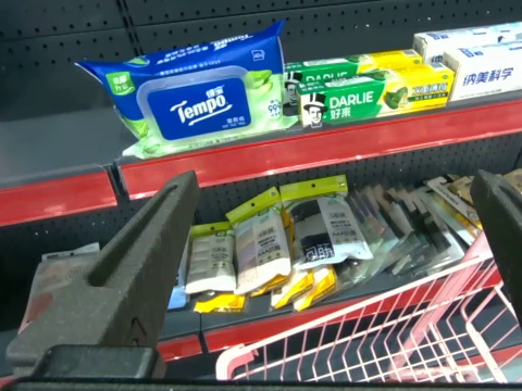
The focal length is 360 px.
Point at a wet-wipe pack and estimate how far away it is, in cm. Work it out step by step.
Pixel: (196, 93)
Opposite edges: (116, 109), (282, 76)
Apparent span = √((282 − 116)² + (109 − 76)²) = 169 px
Actual span ≈ 17.5 cm
Distance from the camera = focal length × actual span ÷ apparent span = 360 × 17.5 ÷ 169 = 37.3 cm
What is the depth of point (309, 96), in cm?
41.4
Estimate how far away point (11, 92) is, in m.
0.524
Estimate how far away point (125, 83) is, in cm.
34.3
